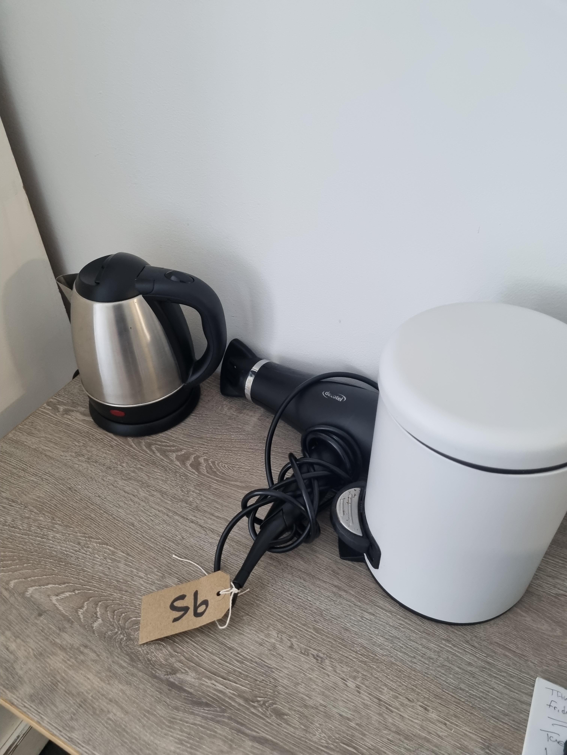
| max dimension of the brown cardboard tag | 4 inches |
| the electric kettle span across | 8 inches |
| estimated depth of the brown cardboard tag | 24 inches |
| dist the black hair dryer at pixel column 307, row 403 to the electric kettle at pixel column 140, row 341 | 8 inches |
